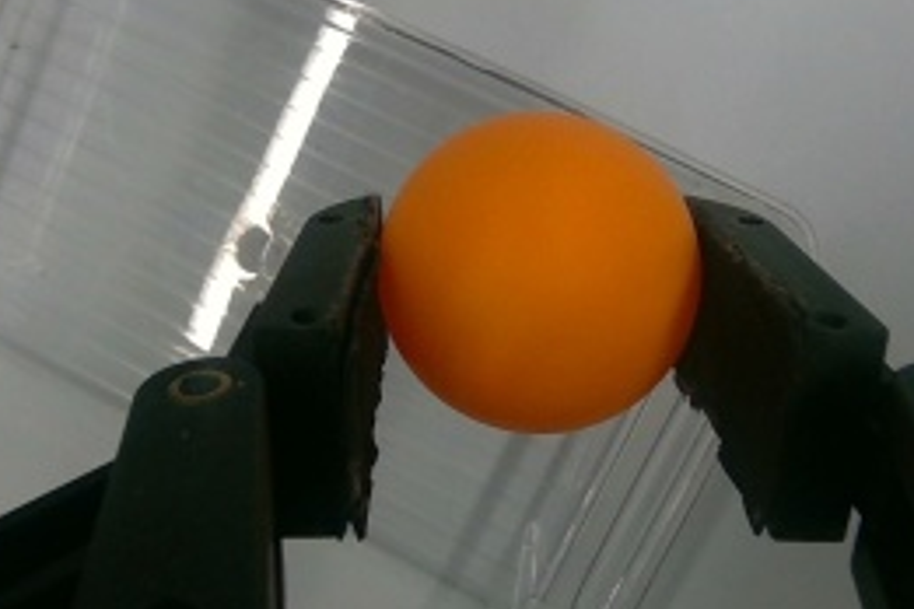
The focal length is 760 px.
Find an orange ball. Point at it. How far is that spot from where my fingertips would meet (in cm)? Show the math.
Where the fingertips would meet: pixel (530, 260), depth ≈ 11.4 cm
Orange ball: pixel (541, 271), depth ≈ 7.6 cm
Forward = object depth - fingertip depth = 7.6 - 11.4 = -3.8 cm
Right of the fingertips ≈ -0.2 cm
Down from the fingertips ≈ -0.1 cm
Distance = sqrt(forward^2 + right^2 + down^2) = sqrt((-3.8)^2 + (-0.2)^2 + (-0.1)^2) = 3.8 cm
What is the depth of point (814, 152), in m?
0.23
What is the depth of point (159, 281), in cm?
26.3
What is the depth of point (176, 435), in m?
0.06
